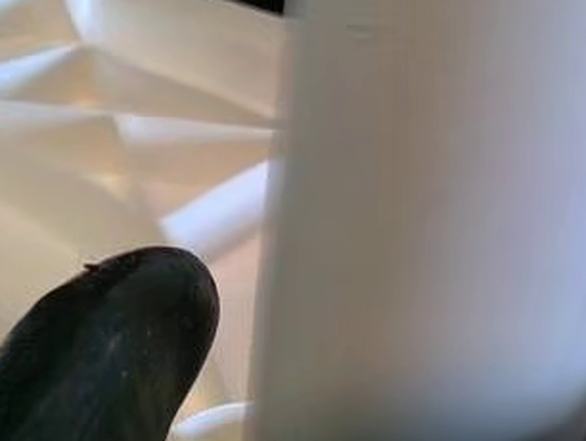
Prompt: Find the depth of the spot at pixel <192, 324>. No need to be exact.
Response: 9 cm

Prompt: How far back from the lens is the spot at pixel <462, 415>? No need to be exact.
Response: 7 cm

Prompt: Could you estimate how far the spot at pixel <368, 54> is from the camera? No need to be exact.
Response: 6 cm

